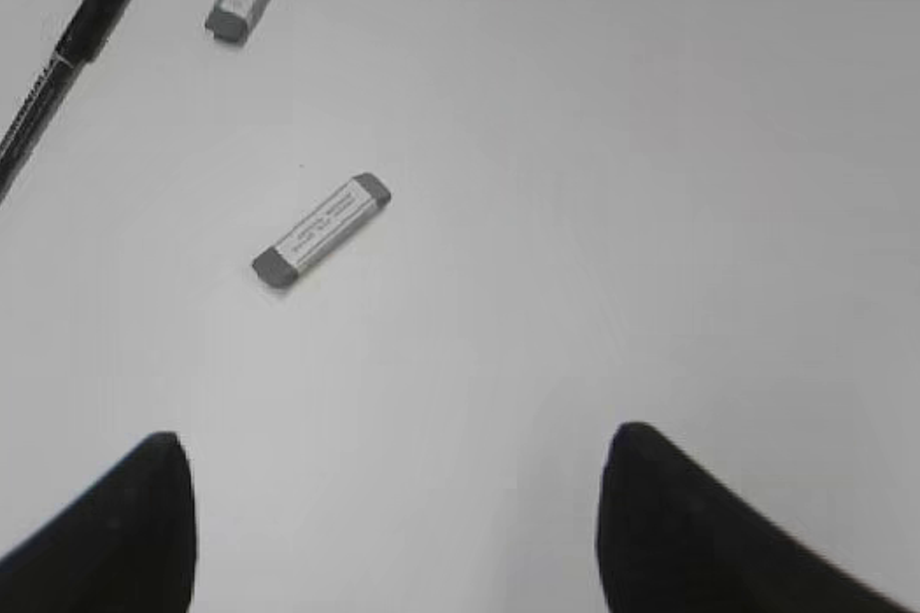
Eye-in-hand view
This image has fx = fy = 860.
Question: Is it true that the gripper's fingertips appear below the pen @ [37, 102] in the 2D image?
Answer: yes

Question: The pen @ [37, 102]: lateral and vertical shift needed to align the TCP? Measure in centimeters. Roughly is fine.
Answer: 15 cm to the left / 0 cm up

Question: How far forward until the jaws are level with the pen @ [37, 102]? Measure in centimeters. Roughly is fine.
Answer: about 28 cm

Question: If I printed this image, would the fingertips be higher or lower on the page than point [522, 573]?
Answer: higher

